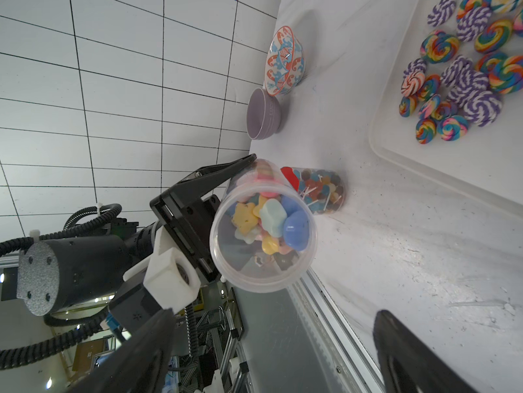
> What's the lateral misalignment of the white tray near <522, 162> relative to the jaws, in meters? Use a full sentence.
To line the gripper up with the white tray near <522, 162>, it needs to move 0.216 m to the right.
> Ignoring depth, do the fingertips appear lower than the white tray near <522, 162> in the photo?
Yes.
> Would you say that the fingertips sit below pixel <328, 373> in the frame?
No.
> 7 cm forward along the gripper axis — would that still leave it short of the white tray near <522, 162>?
Yes
